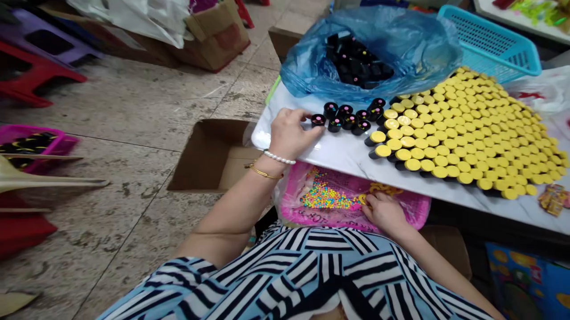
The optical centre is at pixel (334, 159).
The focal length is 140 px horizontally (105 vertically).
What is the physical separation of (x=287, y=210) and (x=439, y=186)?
0.360 metres

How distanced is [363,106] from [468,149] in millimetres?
279

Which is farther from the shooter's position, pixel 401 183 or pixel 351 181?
pixel 351 181

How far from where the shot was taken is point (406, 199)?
39.6 centimetres

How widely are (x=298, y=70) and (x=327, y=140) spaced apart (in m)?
0.229

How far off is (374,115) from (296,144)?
21.1 centimetres

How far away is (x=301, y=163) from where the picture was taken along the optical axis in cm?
34.1

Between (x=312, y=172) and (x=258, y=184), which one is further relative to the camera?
(x=312, y=172)

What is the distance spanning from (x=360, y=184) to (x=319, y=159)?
0.192 metres

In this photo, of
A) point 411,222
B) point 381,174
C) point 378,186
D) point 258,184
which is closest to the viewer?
point 258,184

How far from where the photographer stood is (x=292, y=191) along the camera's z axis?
0.334 metres

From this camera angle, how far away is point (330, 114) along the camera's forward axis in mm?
314

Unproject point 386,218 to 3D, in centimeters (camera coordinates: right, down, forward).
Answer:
(11.6, 17.6, 32.2)

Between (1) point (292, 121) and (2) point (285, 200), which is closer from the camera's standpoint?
(1) point (292, 121)

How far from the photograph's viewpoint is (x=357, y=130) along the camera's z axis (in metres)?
0.330

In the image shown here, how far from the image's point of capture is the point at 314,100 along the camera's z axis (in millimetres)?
348

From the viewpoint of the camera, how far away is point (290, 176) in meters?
0.327

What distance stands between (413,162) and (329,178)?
23.0 cm

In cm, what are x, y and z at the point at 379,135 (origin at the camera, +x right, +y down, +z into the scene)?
(9.3, -6.3, 29.5)

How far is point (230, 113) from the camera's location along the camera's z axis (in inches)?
40.33

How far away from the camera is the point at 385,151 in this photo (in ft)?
0.945

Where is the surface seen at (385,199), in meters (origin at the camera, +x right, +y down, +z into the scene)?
(0.132, 0.138, 0.370)

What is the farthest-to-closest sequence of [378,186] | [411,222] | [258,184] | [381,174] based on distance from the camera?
1. [378,186]
2. [411,222]
3. [381,174]
4. [258,184]
